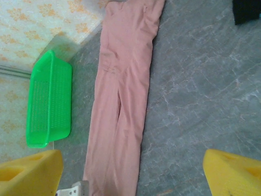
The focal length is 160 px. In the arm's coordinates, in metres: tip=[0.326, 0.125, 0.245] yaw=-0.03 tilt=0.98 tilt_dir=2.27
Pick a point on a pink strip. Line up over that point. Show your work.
Pink strip: pixel (122, 94)
Going straight down, the gripper lands at: (232, 140)
Error right in the picture ≈ -0.236 m
Error up in the picture ≈ 0.111 m
Picture right, in the arm's axes = (cos(yaw), sin(yaw)) = (cos(-0.03), sin(-0.03)) = (1.000, -0.030)
Picture up, in the arm's axes = (-sin(yaw), cos(yaw)) = (0.030, 1.000)
Move = error right × picture right + error up × picture up = -0.236 × (1.000, -0.030) + 0.111 × (0.030, 1.000) = (-0.233, 0.118) m
Goal = tip + move = (0.326, 0.125) + (-0.233, 0.118) = (0.093, 0.243) m
Distance to move = √((-0.233)² + 0.118²) = 0.261 m
Lined up before the move (within 0.02 m)? 0.261 ≥ 0.02, so no
